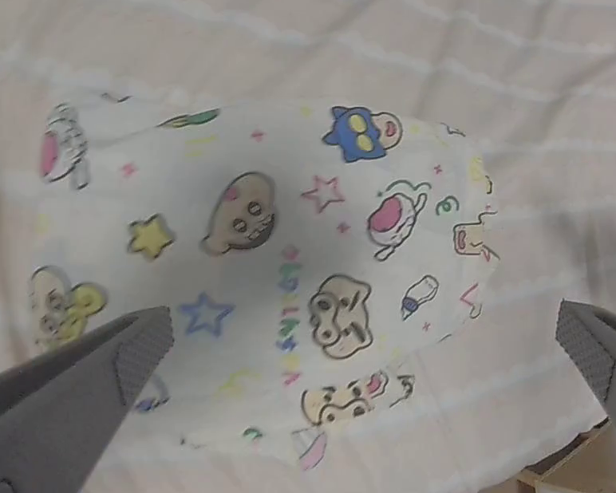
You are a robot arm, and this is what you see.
As the crow flies, the surface at [227, 321] to the surface at [533, 261] is 31.7 cm.
The surface at [460, 4] sits 39.6 cm from the camera.
The surface at [563, 368] has a depth from the camera of 40.2 cm.
The camera's distance to the surface at [227, 321] comes out to 22.9 cm.
The camera is separated from the surface at [9, 313] by 22.0 cm.
The camera's distance to the surface at [571, 382] comes out to 40.6 cm.
